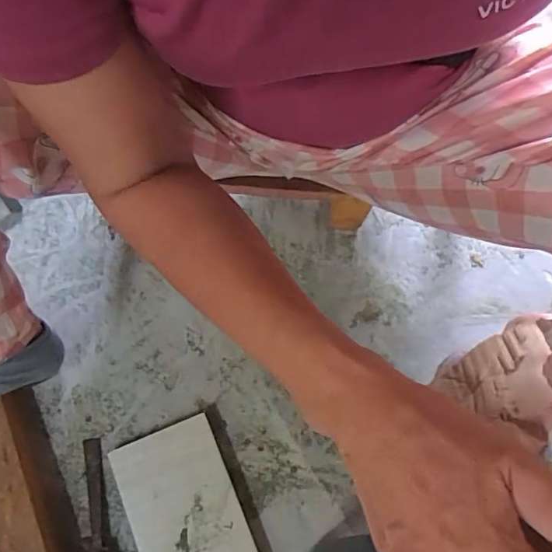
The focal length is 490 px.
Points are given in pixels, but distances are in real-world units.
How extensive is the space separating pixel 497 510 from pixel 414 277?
480 millimetres

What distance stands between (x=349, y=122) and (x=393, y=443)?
0.830 feet

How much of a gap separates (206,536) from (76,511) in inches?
6.06

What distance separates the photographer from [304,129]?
377 mm

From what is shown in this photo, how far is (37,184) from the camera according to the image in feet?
1.084

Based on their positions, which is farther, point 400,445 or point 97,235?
point 97,235

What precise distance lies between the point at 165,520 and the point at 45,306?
11.92 inches

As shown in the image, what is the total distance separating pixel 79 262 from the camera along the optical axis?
2.075 feet

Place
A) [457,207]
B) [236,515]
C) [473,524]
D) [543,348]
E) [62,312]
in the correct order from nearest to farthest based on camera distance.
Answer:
[473,524]
[543,348]
[457,207]
[236,515]
[62,312]

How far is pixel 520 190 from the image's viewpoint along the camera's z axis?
0.346m

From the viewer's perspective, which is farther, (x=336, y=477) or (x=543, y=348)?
(x=336, y=477)

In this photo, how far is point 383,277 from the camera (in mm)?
647

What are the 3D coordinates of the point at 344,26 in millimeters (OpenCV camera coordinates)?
(30, -114, 236)

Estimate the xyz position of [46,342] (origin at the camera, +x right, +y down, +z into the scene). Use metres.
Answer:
(-0.247, 0.072, 0.507)

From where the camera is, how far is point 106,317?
2.001 feet

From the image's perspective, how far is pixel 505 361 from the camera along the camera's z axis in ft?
0.925

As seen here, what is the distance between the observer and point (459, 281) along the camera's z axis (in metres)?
0.652

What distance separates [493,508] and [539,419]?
0.064 meters

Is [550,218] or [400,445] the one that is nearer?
[400,445]

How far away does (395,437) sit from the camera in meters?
0.210

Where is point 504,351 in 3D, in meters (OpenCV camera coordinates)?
(0.126, 0.043, 0.287)

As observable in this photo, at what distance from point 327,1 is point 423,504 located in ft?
0.695

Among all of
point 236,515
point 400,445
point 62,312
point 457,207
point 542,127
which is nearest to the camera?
point 400,445
